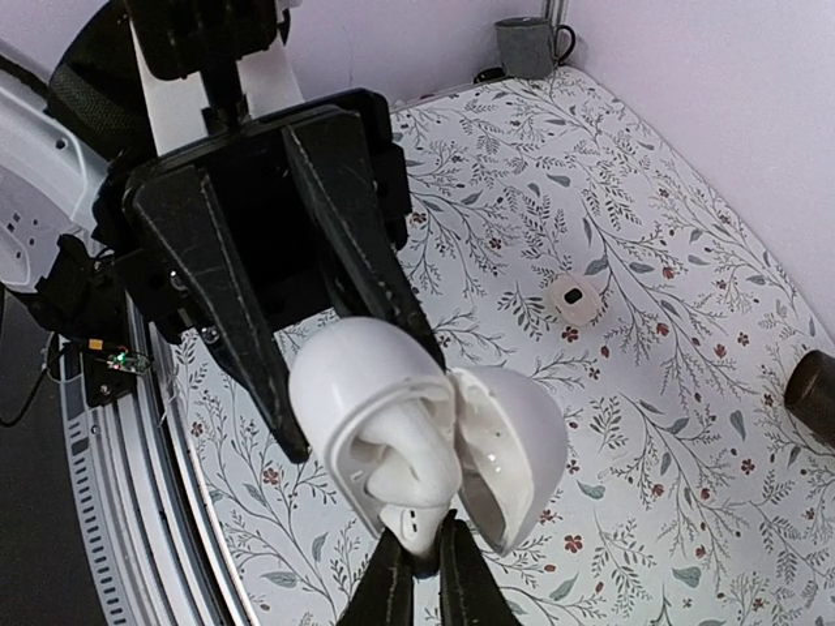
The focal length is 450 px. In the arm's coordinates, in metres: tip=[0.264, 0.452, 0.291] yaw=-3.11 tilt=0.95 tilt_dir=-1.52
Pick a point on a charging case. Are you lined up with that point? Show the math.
Charging case: pixel (410, 436)
Spot straight below the gripper: (425, 537)
Offset right in the picture ≈ 0.000 m
Offset up in the picture ≈ 0.015 m
Picture right, in the arm's axes = (cos(yaw), sin(yaw)) = (cos(-3.11), sin(-3.11)) = (-1.000, -0.032)
Picture up, in the arm's axes = (-sin(yaw), cos(yaw)) = (0.032, -1.000)
Move = offset right · picture right + offset up · picture up = 0.000 · (-1.000, -0.032) + 0.015 · (0.032, -1.000) = (0.000, -0.015) m
Goal = tip + move = (0.264, 0.452) + (0.000, -0.015) = (0.264, 0.437) m
Distance to move = √(0.000² + (-0.015)²) = 0.015 m
Lined up (within 0.02 m)? 0.015 < 0.02, so yes
